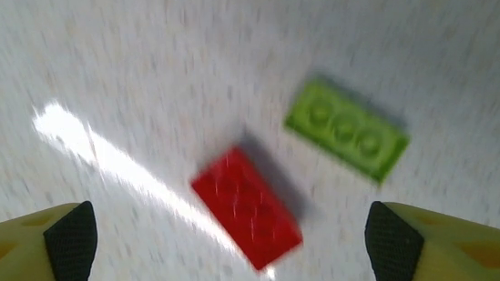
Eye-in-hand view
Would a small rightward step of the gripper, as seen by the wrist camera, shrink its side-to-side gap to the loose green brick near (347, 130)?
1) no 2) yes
2)
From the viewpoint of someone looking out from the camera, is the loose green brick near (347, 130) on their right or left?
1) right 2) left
1)
